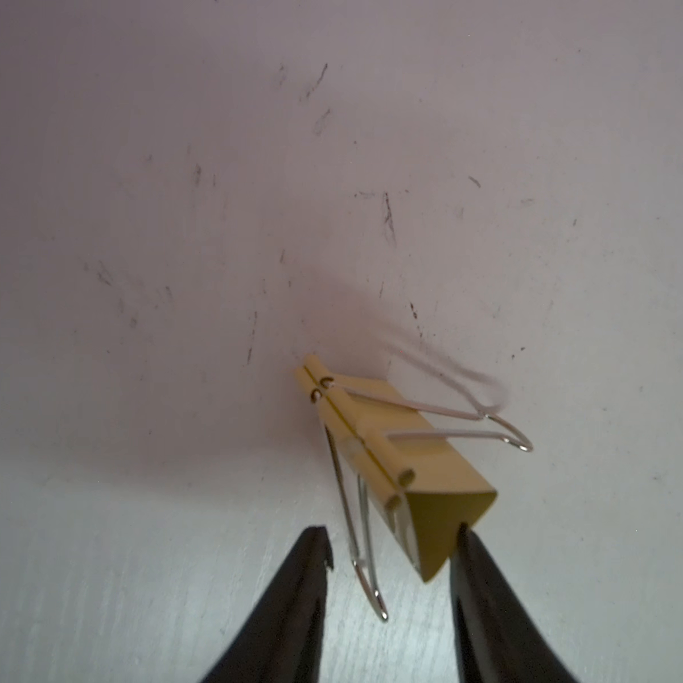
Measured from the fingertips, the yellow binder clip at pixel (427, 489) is 0.02 metres away.
